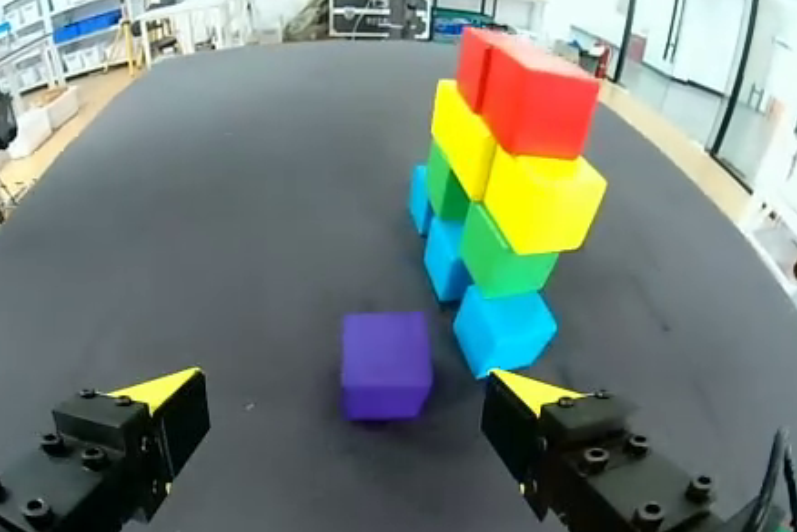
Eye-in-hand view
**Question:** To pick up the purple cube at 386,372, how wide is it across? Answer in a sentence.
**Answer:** Side to side, the width of the purple cube at 386,372 is about 1.2 inches.

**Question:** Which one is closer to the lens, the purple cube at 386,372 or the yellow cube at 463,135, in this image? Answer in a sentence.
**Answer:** Out of the purple cube at 386,372 and the yellow cube at 463,135, closest to the camera is the purple cube.

